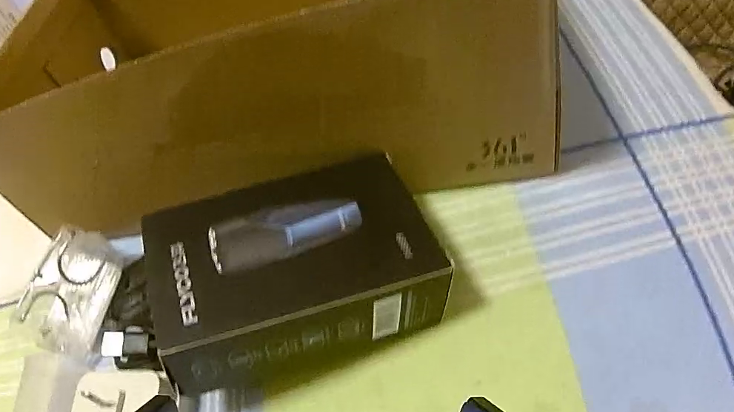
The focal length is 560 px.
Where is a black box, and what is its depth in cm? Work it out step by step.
Pixel: (277, 277)
Edge pixels: (152, 313), (435, 236)
Size in pixels = √((435 - 152)² + (313 - 236)²) = 293 px
True size ≈ 12.4 cm
Depth = focal length · true size / size in pixels = 560 · 12.4 / 293 = 23.7 cm
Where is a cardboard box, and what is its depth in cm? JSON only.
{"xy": [256, 70], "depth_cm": 22.9}
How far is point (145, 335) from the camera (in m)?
0.28
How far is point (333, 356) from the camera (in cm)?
26.7
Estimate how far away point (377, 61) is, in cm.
22.2
